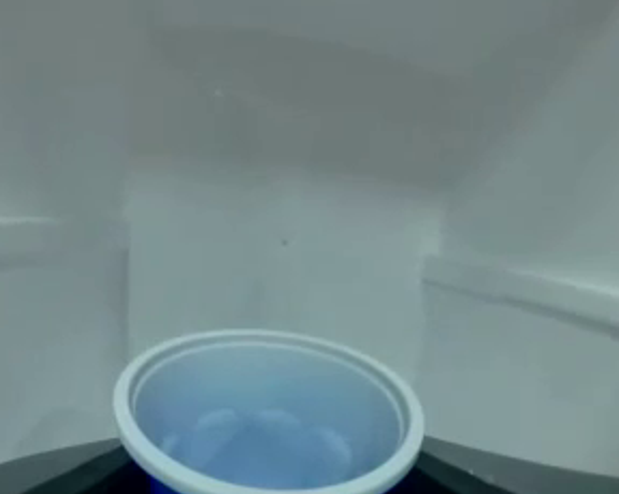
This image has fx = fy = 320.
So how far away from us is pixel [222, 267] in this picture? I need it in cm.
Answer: The camera is 19.4 centimeters from pixel [222, 267].
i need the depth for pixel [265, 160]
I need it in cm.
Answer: Maybe 19.1 centimeters.
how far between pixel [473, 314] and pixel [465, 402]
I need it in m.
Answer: Around 0.050 meters.
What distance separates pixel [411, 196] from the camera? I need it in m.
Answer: I'd say 0.209 meters.
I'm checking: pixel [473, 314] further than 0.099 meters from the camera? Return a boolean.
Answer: true
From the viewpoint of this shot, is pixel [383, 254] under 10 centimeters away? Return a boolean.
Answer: false
